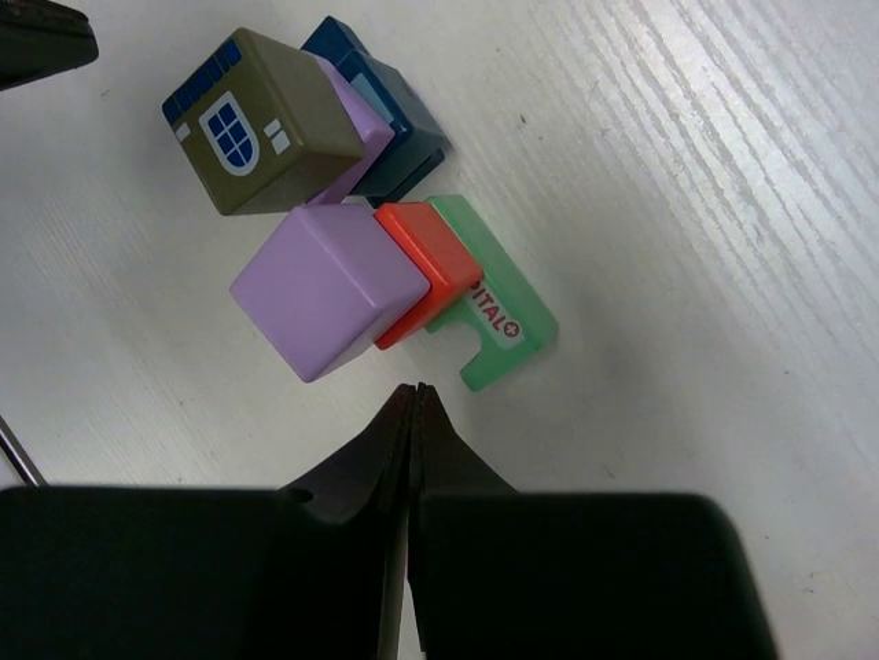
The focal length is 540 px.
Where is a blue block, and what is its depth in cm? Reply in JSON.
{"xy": [416, 143], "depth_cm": 15.9}
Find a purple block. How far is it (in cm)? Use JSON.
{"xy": [331, 281], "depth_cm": 11.6}
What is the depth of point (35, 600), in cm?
3.0
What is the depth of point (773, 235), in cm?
16.2
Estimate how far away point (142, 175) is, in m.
0.241
